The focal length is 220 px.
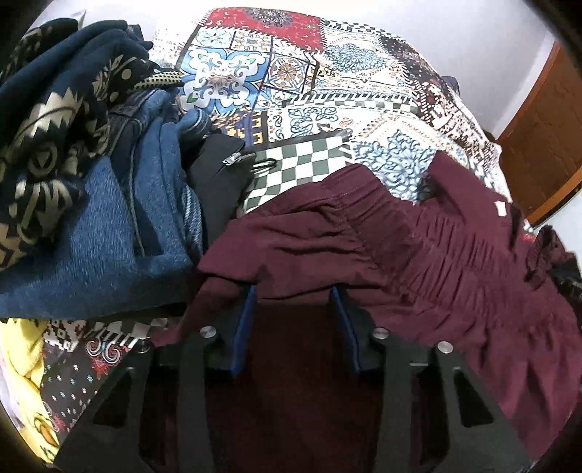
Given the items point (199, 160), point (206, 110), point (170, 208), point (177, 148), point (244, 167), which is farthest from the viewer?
point (206, 110)

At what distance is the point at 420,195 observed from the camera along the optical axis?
15.4cm

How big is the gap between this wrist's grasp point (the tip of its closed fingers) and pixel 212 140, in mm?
130

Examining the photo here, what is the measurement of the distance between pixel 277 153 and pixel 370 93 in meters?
0.198

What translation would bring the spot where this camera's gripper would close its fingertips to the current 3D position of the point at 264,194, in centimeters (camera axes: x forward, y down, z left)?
(5.5, -6.9, 2.2)

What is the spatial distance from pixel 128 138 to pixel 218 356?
10.7 cm

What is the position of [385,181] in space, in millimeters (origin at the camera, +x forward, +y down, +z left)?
(162, -42, -74)

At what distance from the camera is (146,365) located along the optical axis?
0.053m

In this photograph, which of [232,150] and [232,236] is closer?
[232,236]

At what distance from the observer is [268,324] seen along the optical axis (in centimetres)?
10.4

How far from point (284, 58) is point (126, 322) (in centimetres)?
39.9

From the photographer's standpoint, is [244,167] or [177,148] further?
[244,167]

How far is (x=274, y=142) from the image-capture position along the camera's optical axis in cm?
20.1

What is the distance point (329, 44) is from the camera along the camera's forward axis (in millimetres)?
328

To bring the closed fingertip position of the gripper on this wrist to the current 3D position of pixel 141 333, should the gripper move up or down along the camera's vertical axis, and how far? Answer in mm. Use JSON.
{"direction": "down", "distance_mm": 42}

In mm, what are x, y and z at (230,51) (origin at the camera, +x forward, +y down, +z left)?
(242, -276, 91)

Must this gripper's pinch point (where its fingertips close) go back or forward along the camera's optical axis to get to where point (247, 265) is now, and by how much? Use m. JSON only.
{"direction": "back", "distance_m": 0.020}

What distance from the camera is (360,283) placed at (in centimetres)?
11.2

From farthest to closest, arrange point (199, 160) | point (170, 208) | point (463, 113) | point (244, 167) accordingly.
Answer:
point (463, 113)
point (244, 167)
point (199, 160)
point (170, 208)

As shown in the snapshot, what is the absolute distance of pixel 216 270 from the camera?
10.7cm

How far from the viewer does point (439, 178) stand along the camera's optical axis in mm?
135

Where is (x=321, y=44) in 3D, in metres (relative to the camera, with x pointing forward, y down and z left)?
(0.323, -0.381, -0.059)

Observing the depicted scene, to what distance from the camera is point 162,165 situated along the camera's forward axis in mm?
93

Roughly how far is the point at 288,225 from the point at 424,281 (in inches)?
3.28

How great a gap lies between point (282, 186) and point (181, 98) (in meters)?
0.211

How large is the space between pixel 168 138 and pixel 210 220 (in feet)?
0.185

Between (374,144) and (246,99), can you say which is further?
(246,99)
